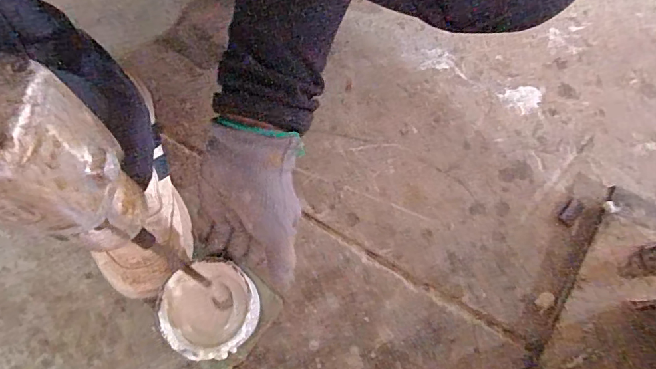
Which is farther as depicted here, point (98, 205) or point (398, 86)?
point (398, 86)

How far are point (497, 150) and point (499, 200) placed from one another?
0.183 ft

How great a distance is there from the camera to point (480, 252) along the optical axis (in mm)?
422

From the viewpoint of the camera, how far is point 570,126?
469 millimetres

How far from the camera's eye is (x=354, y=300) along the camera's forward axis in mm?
407

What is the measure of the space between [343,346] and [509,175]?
240 mm

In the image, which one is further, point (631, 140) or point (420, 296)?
point (631, 140)

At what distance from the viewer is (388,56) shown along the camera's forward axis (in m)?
0.502

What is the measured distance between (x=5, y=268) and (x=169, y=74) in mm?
259

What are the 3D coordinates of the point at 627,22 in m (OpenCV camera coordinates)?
(0.337, -0.181, 0.518)

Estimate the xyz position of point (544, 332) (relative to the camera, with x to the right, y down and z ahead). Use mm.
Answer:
(192, 132, 387)

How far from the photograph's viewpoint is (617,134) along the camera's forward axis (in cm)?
46.6

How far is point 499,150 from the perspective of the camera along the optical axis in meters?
0.464

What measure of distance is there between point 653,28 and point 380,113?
0.329 m

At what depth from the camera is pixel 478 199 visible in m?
0.444

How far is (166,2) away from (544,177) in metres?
0.463

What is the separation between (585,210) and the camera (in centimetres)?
43.0

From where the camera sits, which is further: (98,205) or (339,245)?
(339,245)

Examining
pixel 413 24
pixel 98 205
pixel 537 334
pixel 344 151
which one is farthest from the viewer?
pixel 413 24

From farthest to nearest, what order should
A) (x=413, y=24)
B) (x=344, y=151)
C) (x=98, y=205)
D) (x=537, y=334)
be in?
1. (x=413, y=24)
2. (x=344, y=151)
3. (x=537, y=334)
4. (x=98, y=205)

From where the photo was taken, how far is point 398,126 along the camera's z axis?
470 millimetres

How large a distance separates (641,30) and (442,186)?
0.988ft

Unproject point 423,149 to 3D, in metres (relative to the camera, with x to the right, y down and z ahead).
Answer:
(0.099, -0.035, 0.463)
